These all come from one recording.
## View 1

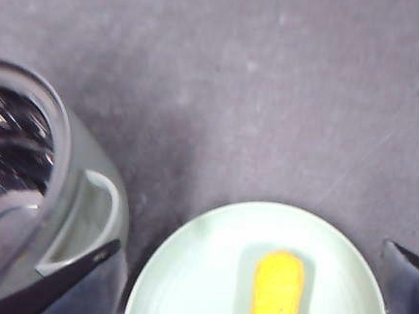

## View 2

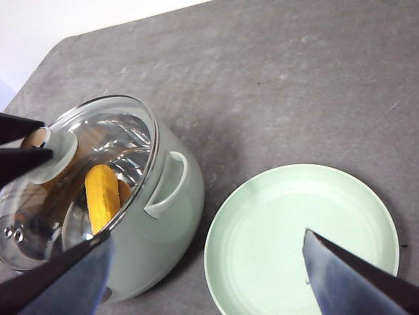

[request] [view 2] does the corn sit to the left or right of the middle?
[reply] Left
